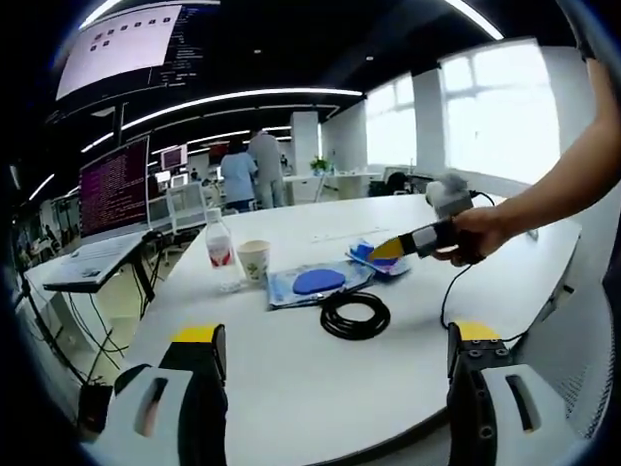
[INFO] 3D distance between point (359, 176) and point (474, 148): 6.3 feet
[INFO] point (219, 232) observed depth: 1.3 feet
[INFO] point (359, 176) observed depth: 11.2 feet
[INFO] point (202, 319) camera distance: 1.1 feet
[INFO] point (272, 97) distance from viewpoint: 14.3 feet
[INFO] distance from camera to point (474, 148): 6.4 feet
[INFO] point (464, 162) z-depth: 7.2 feet
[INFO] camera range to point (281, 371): 0.8 feet
